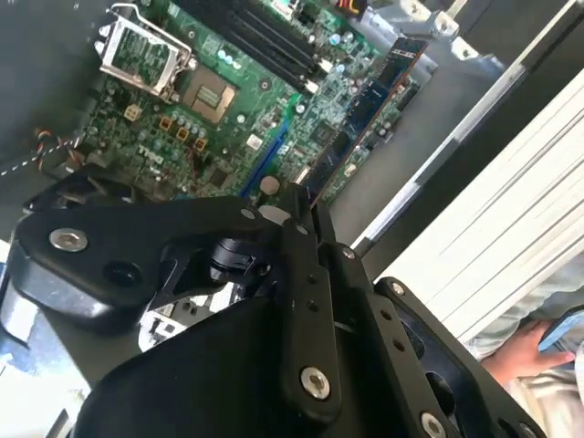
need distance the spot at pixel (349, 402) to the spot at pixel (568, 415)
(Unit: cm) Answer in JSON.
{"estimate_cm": 105.9}
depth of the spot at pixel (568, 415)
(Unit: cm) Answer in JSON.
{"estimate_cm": 81.9}
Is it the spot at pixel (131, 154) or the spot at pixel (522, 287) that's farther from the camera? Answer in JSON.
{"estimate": "spot at pixel (522, 287)"}
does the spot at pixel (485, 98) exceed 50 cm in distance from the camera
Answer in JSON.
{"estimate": false}
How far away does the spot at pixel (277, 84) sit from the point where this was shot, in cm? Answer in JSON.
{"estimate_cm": 32.8}
